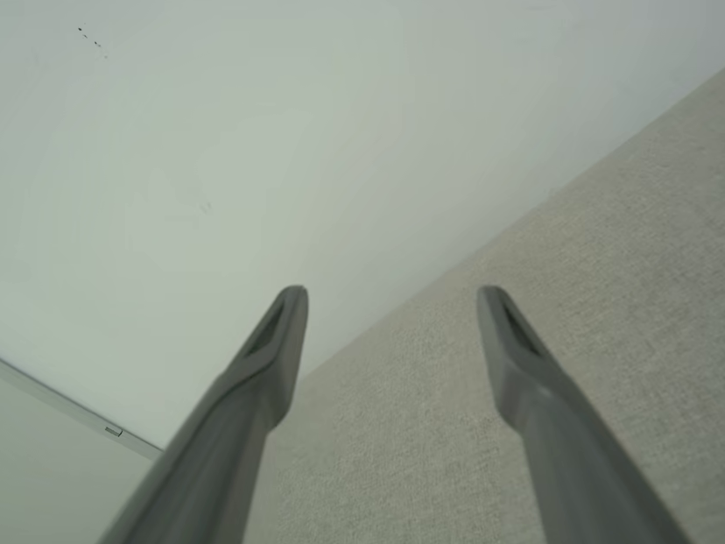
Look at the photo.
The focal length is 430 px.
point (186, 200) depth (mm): 702
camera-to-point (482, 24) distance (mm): 512
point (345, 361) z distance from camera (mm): 522
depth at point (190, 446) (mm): 69
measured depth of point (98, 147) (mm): 678
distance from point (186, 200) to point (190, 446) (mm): 697
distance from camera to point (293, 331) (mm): 97
